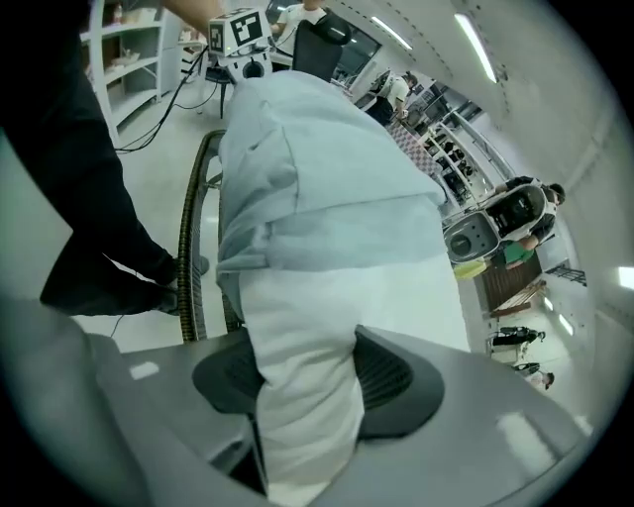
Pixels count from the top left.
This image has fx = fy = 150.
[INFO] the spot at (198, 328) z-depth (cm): 14
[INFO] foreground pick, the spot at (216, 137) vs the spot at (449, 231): spot at (216, 137)
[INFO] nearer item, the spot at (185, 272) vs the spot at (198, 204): spot at (185, 272)
